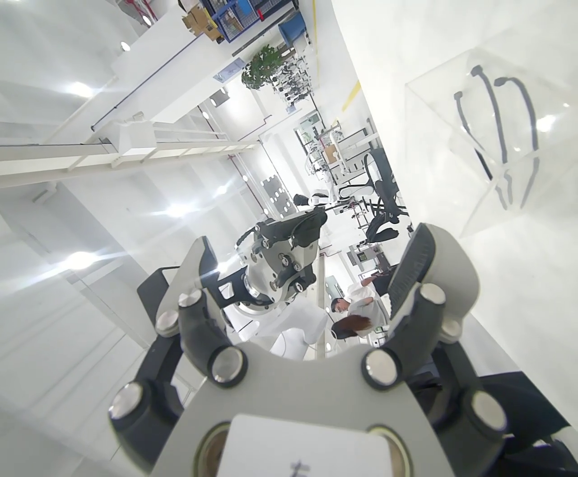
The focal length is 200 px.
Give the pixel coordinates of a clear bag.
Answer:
(451, 136)

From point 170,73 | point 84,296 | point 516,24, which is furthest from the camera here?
point 170,73

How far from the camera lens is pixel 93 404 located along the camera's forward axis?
3.289 metres

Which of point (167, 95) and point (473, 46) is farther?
point (167, 95)

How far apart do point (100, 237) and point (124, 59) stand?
3710 millimetres

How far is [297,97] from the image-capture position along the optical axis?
5.726 m

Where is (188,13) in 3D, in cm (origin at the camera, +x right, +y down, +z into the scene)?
(-219.9, -391.1, 374.2)

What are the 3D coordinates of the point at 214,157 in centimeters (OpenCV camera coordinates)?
(-290.6, -206.6, 634.3)

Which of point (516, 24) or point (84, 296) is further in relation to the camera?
point (84, 296)

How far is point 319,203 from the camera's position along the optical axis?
3.053 metres

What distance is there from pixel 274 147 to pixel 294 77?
1.910 metres

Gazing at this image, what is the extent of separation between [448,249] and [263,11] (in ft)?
19.333

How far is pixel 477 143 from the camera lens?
15.7 cm

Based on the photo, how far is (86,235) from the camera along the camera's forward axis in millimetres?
3987

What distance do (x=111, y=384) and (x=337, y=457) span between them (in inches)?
221.69

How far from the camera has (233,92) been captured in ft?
19.407

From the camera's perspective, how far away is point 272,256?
0.202m

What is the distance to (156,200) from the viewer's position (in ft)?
16.281
